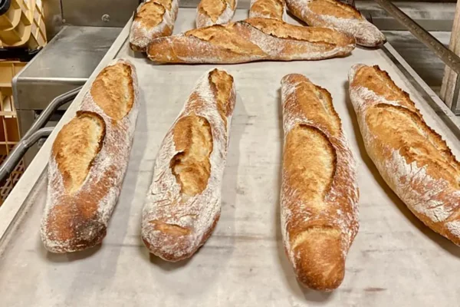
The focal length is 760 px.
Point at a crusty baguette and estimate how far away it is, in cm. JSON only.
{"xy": [316, 186], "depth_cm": 118.1}
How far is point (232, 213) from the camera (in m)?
1.219
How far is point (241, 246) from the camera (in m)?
1.157
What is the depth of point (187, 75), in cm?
163.5
